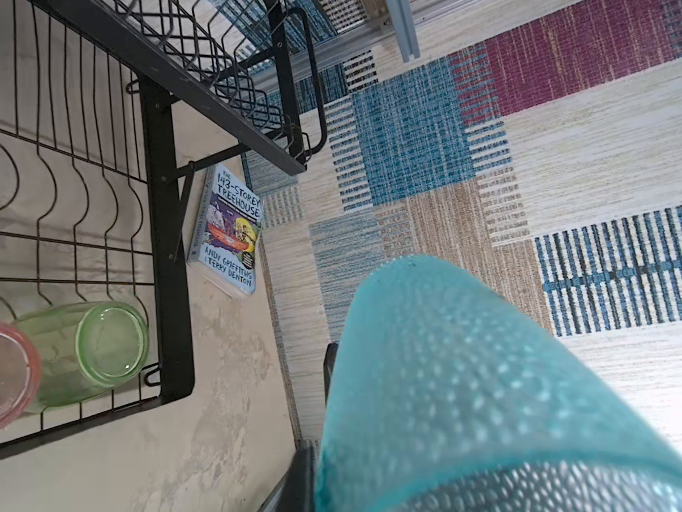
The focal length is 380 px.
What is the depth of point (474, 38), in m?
0.679
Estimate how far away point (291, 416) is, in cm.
77.4
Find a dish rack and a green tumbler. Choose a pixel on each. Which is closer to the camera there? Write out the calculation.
Dish rack: pixel (5, 53), depth ≈ 37.2 cm
Green tumbler: pixel (88, 338), depth ≈ 28.9 cm
Compare the depths: 28.9 < 37.2
Closer: green tumbler
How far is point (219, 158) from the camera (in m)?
0.464
